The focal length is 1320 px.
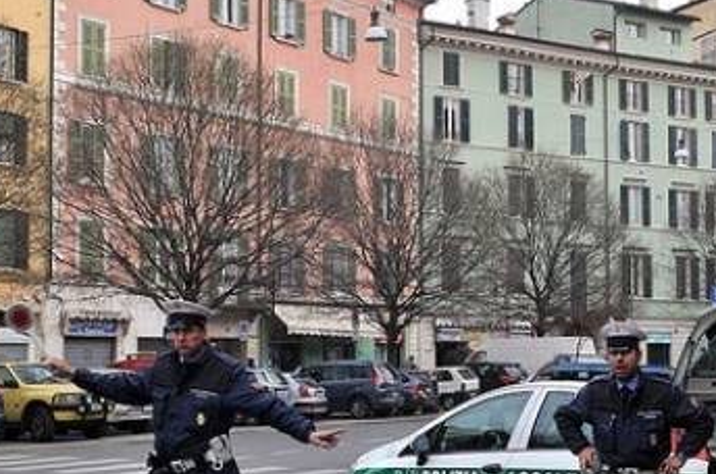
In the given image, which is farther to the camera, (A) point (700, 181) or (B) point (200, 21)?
(A) point (700, 181)

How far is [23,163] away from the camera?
3061 cm

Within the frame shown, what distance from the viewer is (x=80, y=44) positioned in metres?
41.6

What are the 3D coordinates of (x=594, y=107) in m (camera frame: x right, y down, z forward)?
(11.28, -6.21, 63.25)

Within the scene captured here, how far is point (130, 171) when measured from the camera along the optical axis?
35.8 metres

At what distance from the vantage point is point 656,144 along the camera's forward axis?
65.7m

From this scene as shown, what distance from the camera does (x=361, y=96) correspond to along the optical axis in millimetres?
52350

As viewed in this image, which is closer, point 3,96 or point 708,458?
point 708,458

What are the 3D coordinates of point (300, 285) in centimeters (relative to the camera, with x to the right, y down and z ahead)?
(-185, 158, 4280)

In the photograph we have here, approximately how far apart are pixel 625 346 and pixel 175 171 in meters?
29.7

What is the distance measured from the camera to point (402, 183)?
4493 cm

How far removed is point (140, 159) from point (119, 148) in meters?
0.69

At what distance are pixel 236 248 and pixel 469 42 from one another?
79.0 feet

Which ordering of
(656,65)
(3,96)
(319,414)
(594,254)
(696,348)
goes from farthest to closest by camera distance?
(656,65), (594,254), (319,414), (3,96), (696,348)

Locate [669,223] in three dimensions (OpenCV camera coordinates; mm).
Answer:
(15434, -670, 65613)

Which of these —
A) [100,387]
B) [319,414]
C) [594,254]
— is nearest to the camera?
[100,387]

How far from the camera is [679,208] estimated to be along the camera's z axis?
65.9 meters

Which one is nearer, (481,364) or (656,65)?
(481,364)

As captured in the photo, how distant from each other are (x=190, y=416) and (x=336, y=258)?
37333 millimetres

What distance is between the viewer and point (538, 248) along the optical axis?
52.3 metres

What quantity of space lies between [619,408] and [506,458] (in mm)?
1796

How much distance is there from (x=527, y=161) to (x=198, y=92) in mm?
23190

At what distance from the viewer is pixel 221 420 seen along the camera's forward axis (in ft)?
22.2
